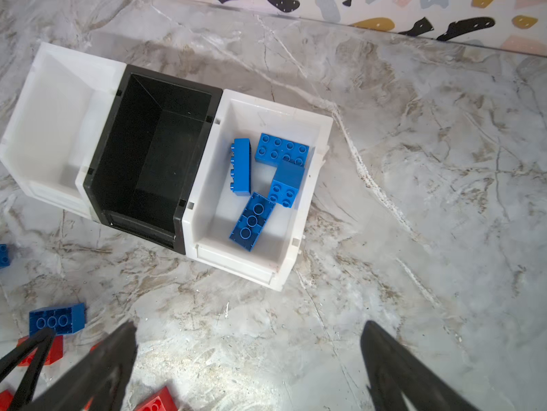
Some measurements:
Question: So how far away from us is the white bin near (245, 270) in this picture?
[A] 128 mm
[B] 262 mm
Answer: B

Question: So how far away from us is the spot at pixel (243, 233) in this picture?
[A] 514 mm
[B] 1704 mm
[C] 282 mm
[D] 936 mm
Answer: C

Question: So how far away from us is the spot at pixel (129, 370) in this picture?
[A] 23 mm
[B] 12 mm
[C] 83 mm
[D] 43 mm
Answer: C

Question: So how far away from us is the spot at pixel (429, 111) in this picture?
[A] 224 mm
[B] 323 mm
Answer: B

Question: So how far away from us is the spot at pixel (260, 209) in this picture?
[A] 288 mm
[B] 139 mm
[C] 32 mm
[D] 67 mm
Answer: A

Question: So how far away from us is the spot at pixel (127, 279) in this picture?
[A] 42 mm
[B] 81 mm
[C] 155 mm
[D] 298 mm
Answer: D

